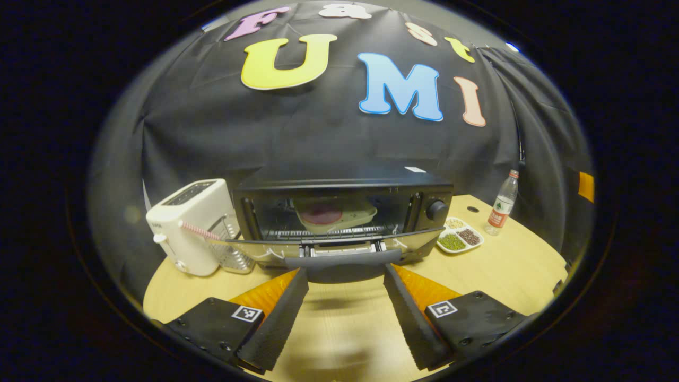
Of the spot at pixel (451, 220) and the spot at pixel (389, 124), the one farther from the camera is the spot at pixel (389, 124).
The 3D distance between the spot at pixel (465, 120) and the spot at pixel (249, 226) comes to 93.4 cm.
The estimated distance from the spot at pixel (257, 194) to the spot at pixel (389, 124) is 53.1 cm.
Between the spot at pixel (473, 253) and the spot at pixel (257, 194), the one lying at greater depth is the spot at pixel (473, 253).
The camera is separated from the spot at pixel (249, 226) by 22.8 cm.
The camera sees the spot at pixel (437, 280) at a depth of 25.1 cm.
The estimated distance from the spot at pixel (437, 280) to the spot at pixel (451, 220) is 26.3 cm.
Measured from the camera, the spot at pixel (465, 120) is 57.2 cm away.
